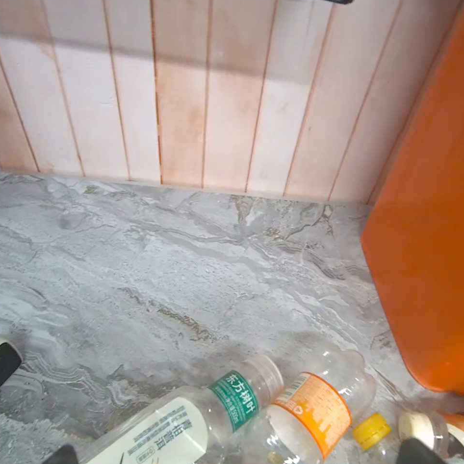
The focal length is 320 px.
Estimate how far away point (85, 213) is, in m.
0.43
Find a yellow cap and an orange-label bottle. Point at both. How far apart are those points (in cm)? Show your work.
Yellow cap: at (374, 427), depth ~ 26.5 cm
Orange-label bottle: at (310, 399), depth ~ 25.8 cm
Difference across the image ~ 5.9 cm
Depth difference = 26.5 - 25.8 = 0.7 cm
Straight-line distance = sqrt(difference across the image**2 + depth difference**2) = sqrt(5.9**2 + 0.7**2) = 5.9 cm
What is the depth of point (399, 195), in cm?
36.9
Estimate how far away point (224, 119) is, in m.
0.45
